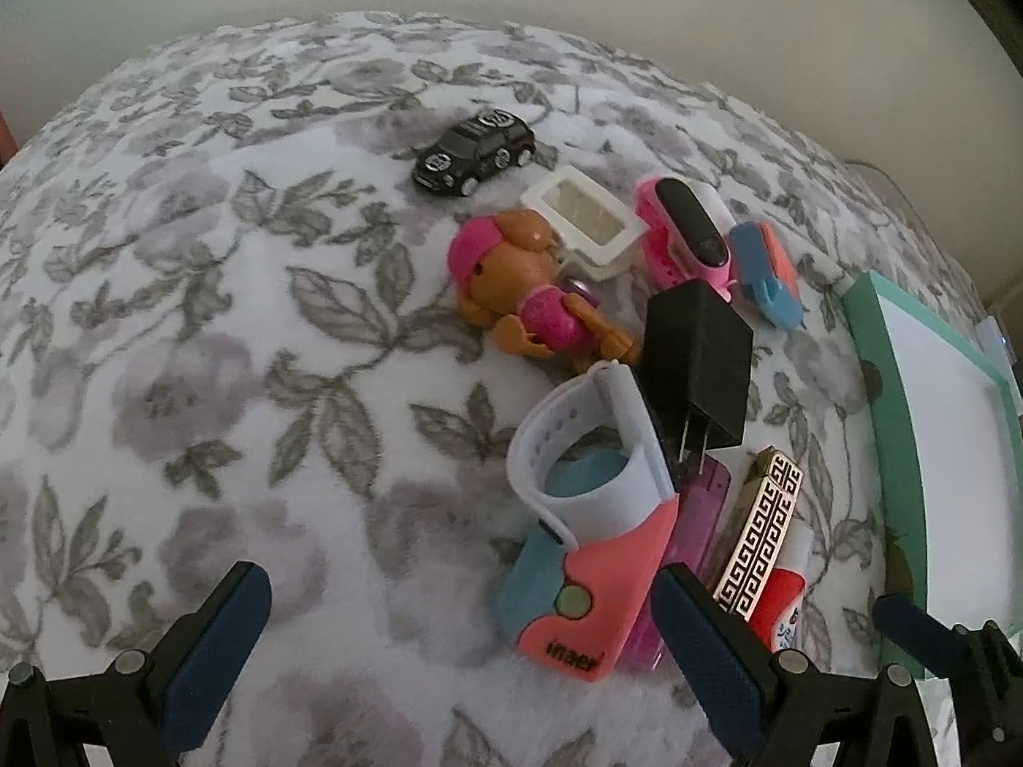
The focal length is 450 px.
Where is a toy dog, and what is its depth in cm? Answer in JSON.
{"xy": [503, 266], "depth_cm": 14.2}
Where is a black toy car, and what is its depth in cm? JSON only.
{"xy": [482, 144], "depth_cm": 18.6}
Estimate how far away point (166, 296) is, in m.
0.174
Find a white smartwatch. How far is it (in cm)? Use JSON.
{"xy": [563, 428], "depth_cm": 15.1}
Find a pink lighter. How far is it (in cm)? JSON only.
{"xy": [701, 491], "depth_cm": 14.3}
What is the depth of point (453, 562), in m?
0.142
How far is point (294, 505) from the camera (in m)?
0.146
